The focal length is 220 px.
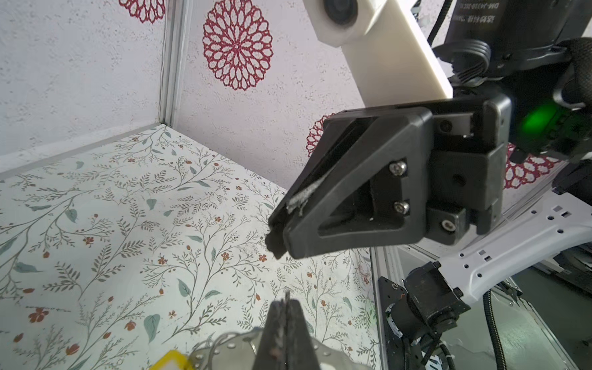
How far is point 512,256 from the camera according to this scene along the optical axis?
0.34 metres

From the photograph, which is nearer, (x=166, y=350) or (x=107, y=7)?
(x=166, y=350)

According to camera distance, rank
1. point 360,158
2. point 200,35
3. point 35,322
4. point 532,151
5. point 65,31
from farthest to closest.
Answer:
1. point 200,35
2. point 65,31
3. point 35,322
4. point 532,151
5. point 360,158

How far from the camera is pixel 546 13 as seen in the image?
0.12 m

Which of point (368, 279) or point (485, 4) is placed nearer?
point (485, 4)

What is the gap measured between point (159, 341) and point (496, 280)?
0.49m

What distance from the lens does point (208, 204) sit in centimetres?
50.1

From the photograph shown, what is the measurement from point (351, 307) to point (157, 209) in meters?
0.43

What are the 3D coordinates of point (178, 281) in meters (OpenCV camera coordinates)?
(-0.190, 0.145, 0.349)

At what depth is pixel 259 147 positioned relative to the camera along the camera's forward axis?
0.72 metres

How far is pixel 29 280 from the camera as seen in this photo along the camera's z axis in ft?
0.89

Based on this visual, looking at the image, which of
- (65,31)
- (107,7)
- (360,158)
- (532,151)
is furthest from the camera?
(107,7)

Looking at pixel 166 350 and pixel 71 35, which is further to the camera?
pixel 71 35

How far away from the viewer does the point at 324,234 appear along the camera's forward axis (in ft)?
0.37

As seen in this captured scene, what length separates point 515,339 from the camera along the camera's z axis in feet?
1.96

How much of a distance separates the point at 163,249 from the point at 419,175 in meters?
0.41

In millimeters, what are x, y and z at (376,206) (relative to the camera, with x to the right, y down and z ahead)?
(46, 12, 132)

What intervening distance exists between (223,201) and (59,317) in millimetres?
317

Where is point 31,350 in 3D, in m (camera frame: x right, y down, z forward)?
(-0.293, 0.172, 0.229)

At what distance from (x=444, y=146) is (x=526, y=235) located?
1.159 feet

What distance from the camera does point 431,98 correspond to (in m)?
0.12

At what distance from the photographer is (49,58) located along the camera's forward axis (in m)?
0.38

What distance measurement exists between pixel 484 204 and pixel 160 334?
14.61 inches
